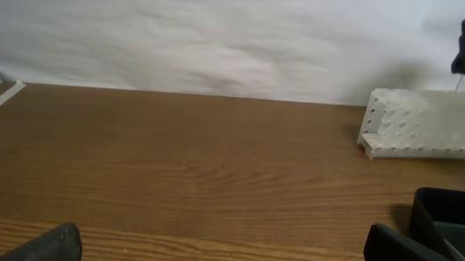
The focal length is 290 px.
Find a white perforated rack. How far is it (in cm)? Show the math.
Position in the image: (422, 123)
Endpoints: (431, 157), (433, 91)
Span in the image = sqrt((433 - 431)^2 + (157 - 91)^2) = 66 px
Physical span ≈ 10.0 cm
Depth = focal length * physical span / span in the image = 290 * 10.0 / 66 = 43.9 cm
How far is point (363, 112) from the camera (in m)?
0.590
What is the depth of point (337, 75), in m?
0.595
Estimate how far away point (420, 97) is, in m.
0.430
